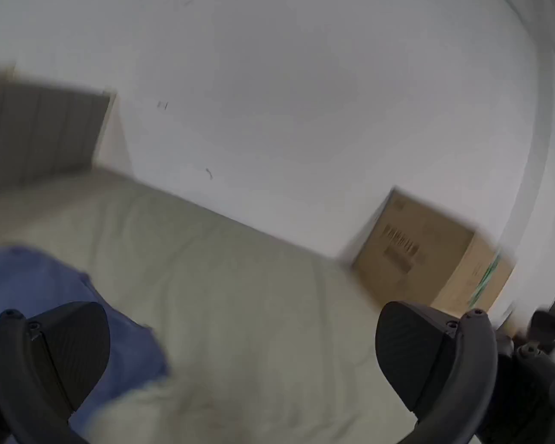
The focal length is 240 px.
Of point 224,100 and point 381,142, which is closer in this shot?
point 224,100

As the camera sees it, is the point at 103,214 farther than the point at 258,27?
No

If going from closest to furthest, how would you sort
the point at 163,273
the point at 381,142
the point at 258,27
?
1. the point at 163,273
2. the point at 258,27
3. the point at 381,142

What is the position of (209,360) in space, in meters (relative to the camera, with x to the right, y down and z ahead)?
(-0.121, 0.272, 0.417)

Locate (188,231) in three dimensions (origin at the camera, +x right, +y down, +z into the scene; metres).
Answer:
(-0.313, 0.038, 0.827)

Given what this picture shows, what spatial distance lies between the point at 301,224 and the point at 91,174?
98.7 centimetres

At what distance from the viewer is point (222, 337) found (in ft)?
1.609

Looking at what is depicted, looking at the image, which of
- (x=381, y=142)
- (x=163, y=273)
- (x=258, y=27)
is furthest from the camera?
(x=381, y=142)

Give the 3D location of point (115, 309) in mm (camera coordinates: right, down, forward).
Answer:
(-299, 177, 378)

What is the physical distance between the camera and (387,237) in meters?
1.180

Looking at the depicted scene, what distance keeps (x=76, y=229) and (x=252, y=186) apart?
778 millimetres

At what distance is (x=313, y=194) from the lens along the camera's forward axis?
1.181 metres

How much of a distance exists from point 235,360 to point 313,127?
38.47 inches

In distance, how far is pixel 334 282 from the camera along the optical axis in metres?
1.141

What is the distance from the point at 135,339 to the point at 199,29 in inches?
46.80

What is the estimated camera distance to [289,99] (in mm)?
1007

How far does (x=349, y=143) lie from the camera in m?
1.118

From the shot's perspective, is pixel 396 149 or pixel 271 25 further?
pixel 396 149

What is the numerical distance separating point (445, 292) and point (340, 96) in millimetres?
948

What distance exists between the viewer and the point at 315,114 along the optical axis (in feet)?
3.437

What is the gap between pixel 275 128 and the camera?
1044 millimetres

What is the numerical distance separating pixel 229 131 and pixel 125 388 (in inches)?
39.56

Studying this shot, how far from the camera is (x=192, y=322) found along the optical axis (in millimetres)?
480
